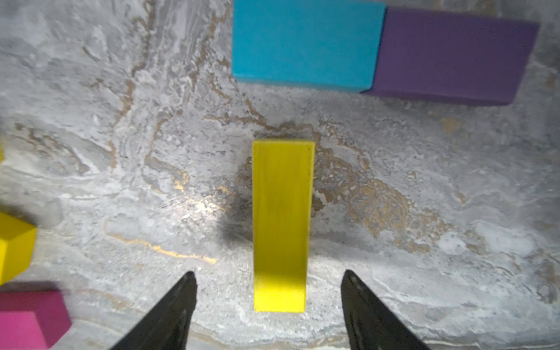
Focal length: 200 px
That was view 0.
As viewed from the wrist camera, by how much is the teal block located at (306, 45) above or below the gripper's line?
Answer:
up by 9.5 cm
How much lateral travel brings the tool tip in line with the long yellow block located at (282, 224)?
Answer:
right by 0.4 cm
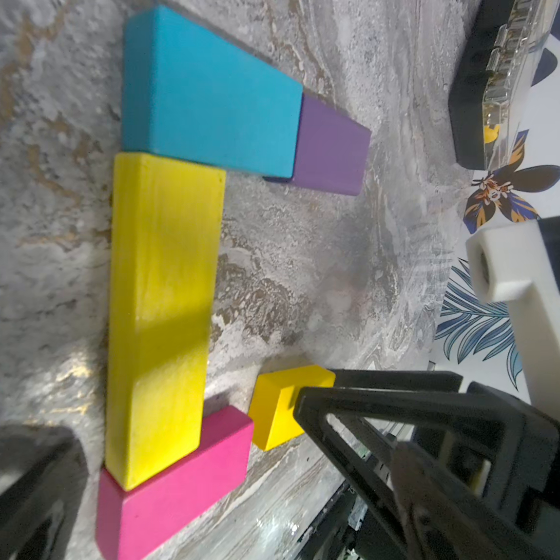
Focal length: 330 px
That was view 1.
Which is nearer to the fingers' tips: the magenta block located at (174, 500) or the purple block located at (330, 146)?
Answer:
the magenta block
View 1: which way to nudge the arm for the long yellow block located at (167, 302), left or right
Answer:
left
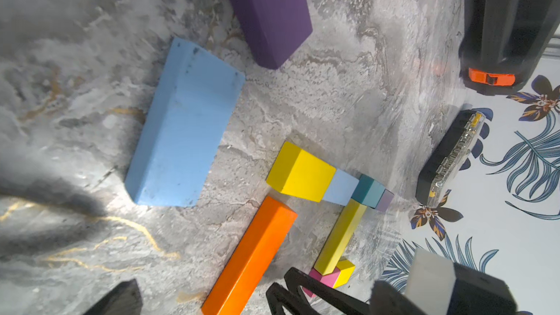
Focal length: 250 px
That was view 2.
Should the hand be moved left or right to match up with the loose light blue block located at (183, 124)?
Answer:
left
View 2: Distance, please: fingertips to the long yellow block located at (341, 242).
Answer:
about 21.3 cm
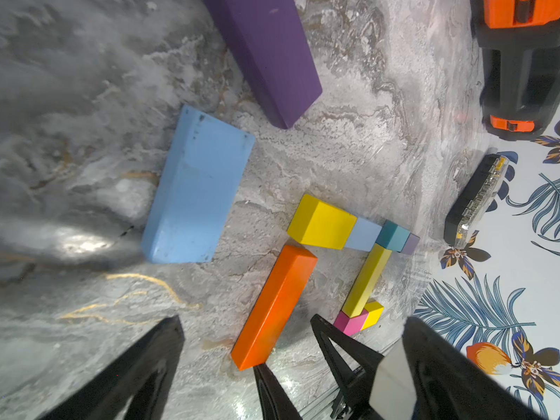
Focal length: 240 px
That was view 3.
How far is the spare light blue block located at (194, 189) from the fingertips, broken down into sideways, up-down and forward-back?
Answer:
left by 4.0 cm; up by 4.8 cm; forward by 2.5 cm
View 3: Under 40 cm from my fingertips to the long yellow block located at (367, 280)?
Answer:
yes
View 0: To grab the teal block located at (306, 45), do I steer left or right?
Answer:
right
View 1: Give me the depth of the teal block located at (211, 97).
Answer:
about 8.5 cm
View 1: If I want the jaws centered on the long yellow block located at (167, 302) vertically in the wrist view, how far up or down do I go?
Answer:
up by 4.1 cm
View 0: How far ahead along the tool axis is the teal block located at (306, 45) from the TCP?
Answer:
about 3.3 cm
